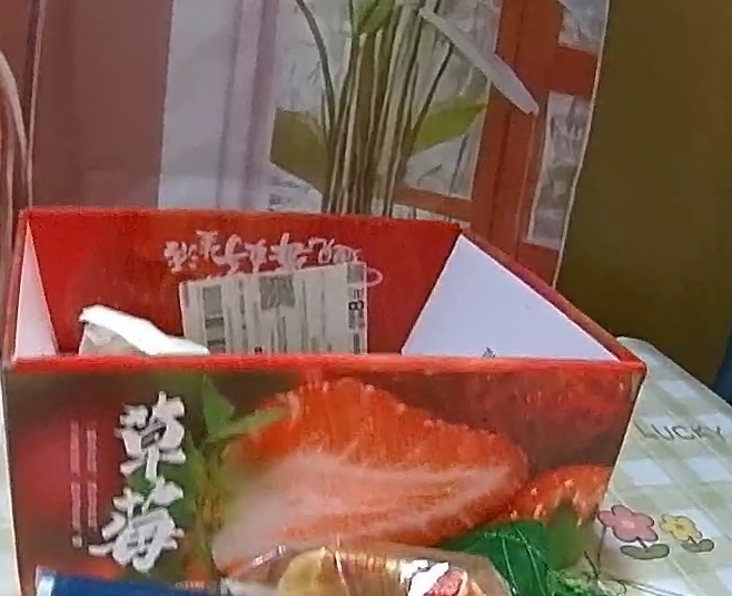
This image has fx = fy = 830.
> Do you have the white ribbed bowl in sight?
No.
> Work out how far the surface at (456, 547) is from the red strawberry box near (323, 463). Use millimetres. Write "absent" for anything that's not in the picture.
About 88 millimeters.
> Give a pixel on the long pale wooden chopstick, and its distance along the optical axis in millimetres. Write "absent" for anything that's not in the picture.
absent
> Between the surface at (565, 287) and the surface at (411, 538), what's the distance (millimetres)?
About 514 millimeters.
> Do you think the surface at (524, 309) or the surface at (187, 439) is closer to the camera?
The surface at (187, 439).
